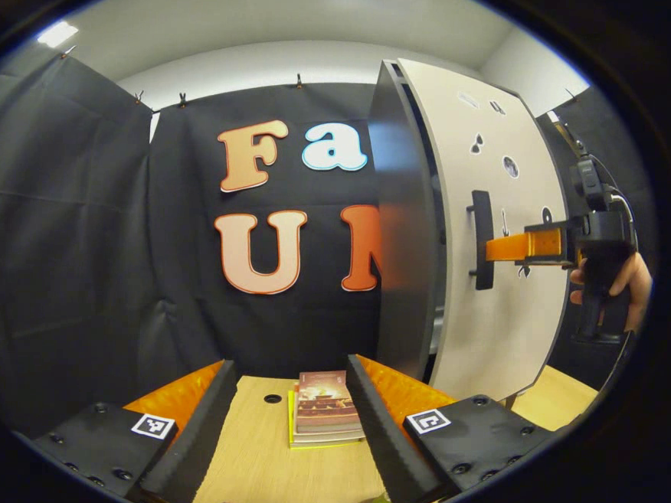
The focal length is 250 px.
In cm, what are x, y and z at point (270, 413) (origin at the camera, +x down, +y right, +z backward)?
(52.5, -15.4, -53.7)

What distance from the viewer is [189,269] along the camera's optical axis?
2.454ft

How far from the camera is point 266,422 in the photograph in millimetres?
482

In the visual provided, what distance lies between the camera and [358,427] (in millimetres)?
405

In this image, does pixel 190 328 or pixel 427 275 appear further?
pixel 190 328

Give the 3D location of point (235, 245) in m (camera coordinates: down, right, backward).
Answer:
(-0.023, -0.328, -0.759)

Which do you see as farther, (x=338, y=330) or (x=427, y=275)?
(x=338, y=330)

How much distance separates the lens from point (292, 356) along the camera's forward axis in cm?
79.2

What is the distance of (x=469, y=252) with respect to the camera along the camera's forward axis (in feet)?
1.112

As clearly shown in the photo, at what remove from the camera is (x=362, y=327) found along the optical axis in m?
0.786

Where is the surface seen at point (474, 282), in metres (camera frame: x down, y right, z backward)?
(0.055, 0.224, -0.342)

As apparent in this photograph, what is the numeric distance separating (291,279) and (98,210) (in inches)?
26.43

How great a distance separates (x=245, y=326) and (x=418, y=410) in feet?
2.678

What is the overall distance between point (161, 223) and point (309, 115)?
721 mm

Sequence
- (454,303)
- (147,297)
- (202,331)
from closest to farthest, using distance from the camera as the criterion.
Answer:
(454,303) → (147,297) → (202,331)

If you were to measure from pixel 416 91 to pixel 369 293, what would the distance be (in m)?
0.655

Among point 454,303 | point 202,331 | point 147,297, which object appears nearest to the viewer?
point 454,303

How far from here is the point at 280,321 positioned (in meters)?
0.784

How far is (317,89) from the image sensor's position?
81.7 cm

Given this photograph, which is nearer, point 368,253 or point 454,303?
point 454,303

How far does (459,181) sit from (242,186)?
2.220 feet

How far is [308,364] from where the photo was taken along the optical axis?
2.602 ft

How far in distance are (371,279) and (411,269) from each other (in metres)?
0.342
